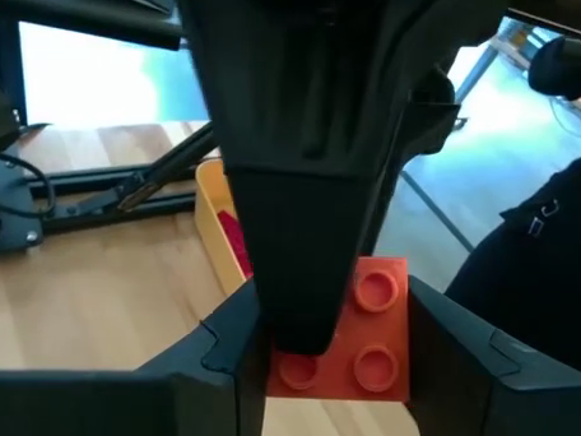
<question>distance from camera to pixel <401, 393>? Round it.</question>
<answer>9 centimeters</answer>
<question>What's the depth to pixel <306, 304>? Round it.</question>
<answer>8 centimeters</answer>
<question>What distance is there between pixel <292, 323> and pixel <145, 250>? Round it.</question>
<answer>43 centimeters</answer>
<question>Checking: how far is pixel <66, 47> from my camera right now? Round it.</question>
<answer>200 centimeters</answer>
